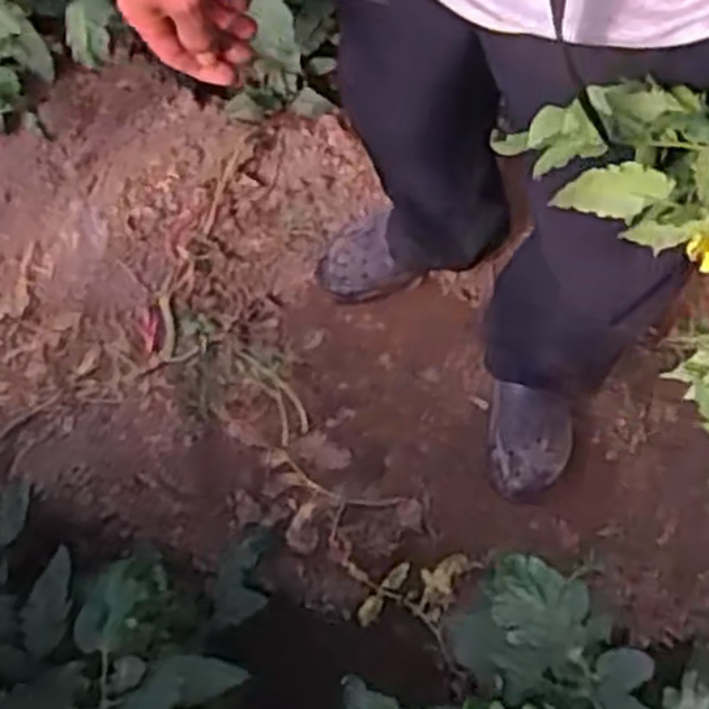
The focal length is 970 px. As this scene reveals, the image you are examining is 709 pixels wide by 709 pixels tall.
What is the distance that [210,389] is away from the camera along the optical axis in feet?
4.41

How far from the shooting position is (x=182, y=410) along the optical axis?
134.6 cm

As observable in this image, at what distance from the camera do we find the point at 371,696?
90.8 cm

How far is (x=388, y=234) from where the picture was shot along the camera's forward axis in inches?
52.40

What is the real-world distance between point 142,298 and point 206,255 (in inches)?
4.33

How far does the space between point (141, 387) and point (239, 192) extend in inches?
12.27

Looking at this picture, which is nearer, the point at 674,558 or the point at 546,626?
the point at 546,626

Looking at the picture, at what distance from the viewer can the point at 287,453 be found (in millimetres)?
1343

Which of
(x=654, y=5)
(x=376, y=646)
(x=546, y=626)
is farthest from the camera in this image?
(x=376, y=646)

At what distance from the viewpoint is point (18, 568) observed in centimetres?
123.2

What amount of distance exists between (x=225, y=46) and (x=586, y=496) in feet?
2.85

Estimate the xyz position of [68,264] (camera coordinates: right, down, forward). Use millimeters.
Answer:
(-417, -133, 1414)

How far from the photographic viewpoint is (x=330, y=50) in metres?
1.42

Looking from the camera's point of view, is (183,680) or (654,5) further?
(183,680)

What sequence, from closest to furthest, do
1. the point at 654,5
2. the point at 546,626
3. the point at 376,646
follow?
the point at 654,5 < the point at 546,626 < the point at 376,646

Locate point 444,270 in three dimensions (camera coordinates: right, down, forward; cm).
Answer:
(12.6, -11.9, 135.5)

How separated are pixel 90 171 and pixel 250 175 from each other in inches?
9.64

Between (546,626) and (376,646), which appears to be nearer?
(546,626)

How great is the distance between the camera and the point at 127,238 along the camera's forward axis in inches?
55.49

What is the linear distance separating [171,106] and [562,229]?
0.81 m

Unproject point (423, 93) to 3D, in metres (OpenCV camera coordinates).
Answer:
(0.061, -0.231, 0.838)

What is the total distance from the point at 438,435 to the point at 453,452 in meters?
0.03

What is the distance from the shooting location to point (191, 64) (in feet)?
2.16
